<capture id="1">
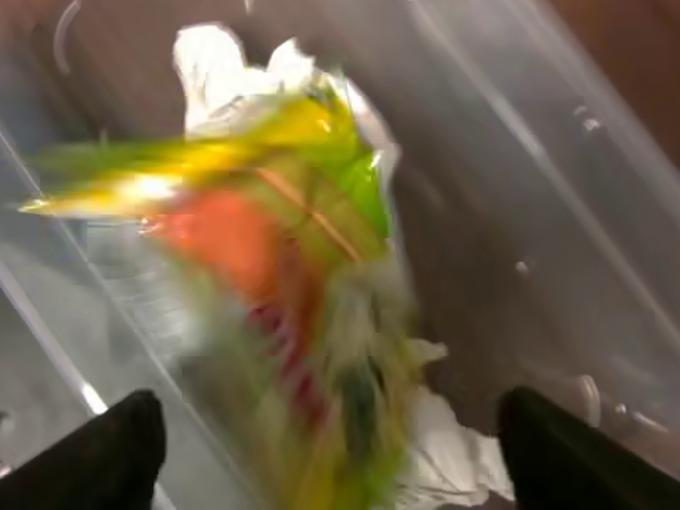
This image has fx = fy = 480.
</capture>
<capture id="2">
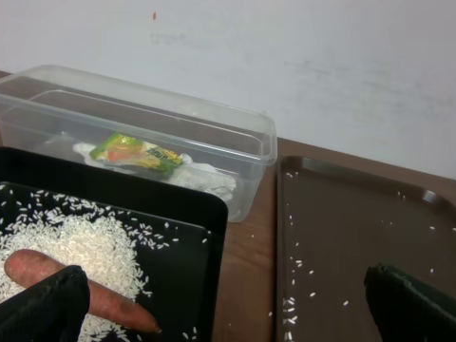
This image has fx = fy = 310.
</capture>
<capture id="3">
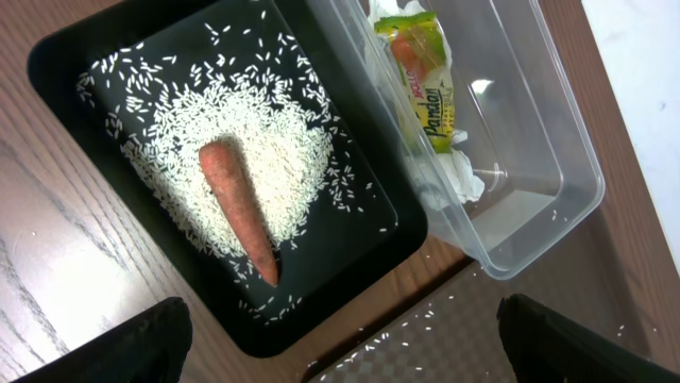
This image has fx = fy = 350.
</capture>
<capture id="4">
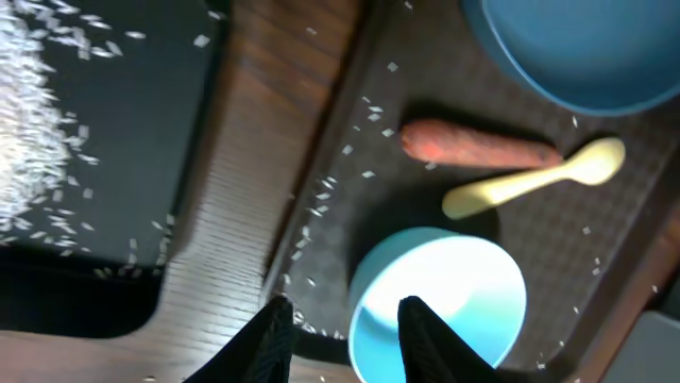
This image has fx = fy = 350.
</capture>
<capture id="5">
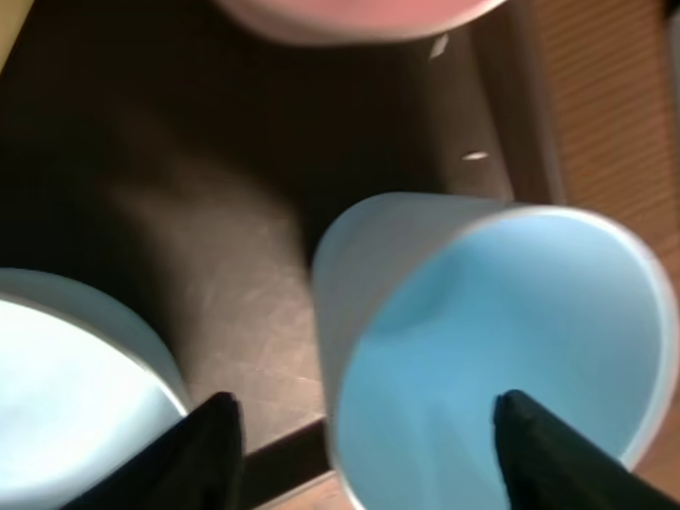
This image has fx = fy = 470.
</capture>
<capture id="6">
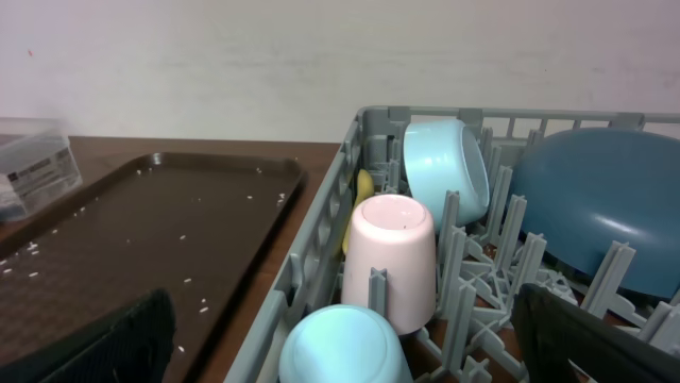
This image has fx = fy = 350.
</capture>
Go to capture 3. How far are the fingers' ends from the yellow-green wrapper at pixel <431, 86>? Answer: 0.242 m
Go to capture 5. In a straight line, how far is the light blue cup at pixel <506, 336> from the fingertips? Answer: 0.058 m
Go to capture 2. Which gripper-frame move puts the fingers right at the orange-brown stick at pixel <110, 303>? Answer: left: 0.086 m, down: 0.119 m, forward: 0.093 m
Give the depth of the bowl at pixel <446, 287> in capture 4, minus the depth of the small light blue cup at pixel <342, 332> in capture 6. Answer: 0.097 m
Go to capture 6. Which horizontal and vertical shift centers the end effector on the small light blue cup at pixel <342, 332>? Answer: right: 0.003 m, down: 0.056 m
